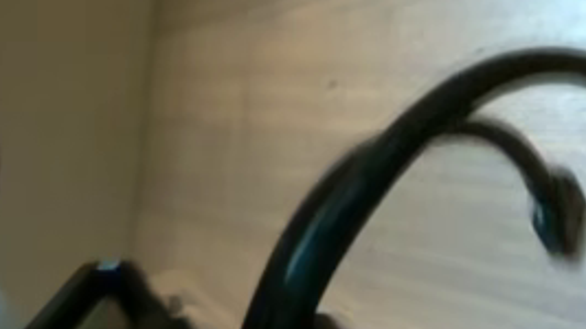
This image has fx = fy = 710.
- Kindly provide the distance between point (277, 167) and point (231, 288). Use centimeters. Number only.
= 13.7
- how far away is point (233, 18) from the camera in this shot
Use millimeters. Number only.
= 716
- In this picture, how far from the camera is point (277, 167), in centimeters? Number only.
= 63.7
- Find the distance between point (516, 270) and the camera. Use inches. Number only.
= 16.7
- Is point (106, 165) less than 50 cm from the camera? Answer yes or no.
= No
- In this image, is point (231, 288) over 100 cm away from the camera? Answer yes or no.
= No
